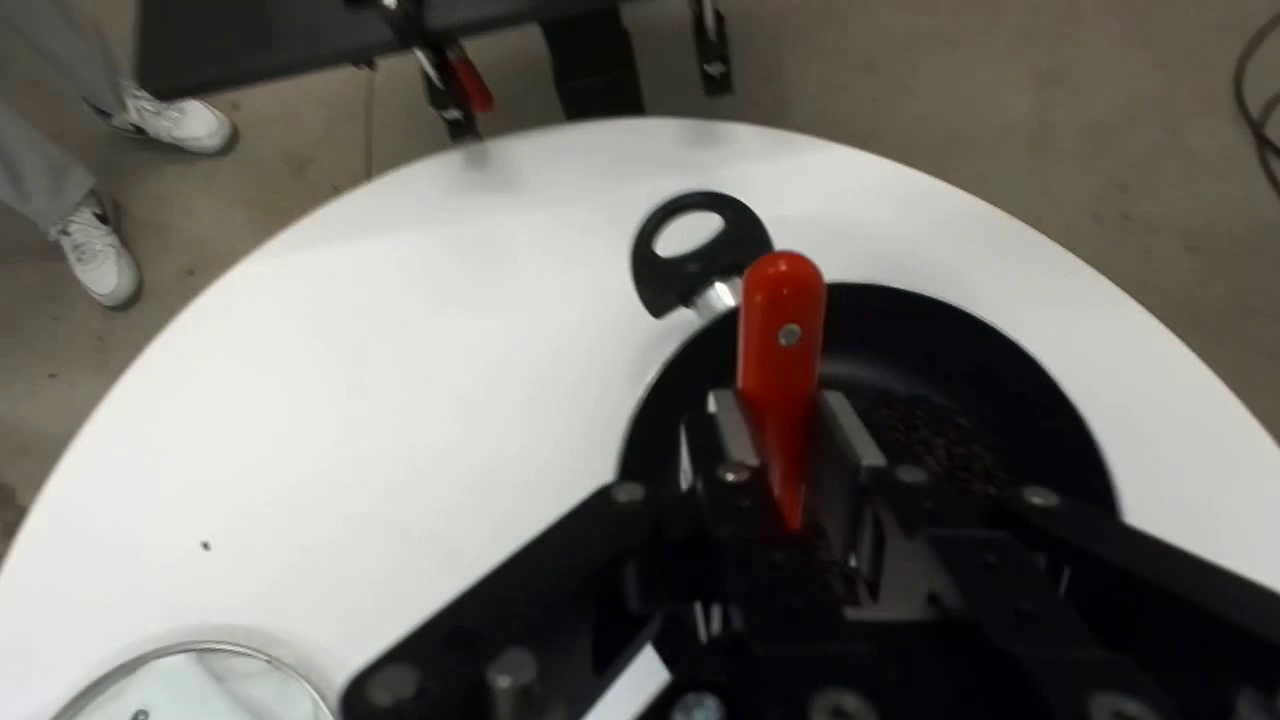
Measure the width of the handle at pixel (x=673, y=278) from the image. 0.077 m
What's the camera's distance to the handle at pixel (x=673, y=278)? 0.419 m
